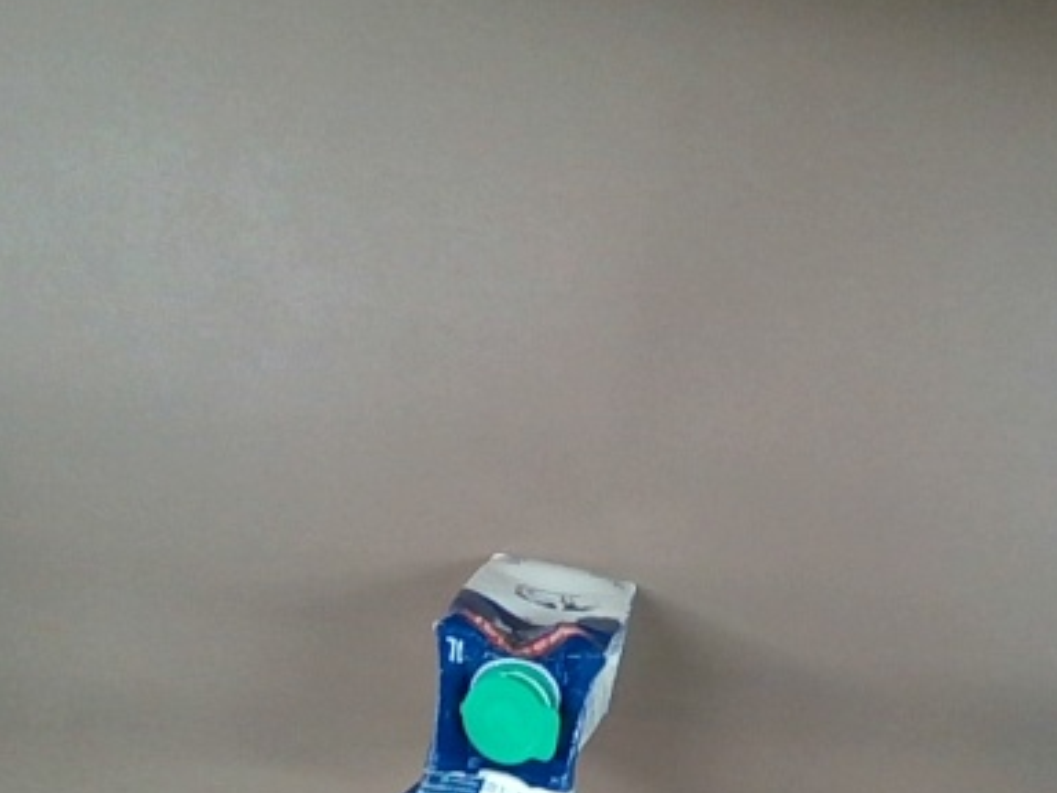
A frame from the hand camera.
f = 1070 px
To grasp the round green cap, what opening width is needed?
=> 31 millimeters
